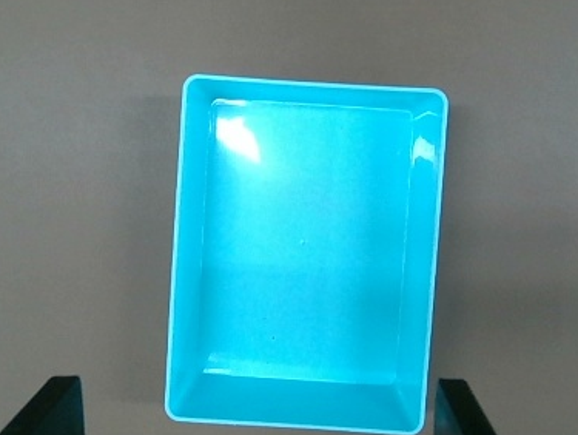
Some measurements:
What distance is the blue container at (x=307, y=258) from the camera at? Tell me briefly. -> Close to 0.649 metres.
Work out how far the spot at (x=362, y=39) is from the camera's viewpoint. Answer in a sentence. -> That's 0.629 metres.
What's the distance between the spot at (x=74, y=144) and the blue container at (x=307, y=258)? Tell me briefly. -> Somewhere around 0.279 metres.
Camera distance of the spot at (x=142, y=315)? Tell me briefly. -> Around 0.655 metres.
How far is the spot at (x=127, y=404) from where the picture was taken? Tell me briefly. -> Somewhere near 0.664 metres.
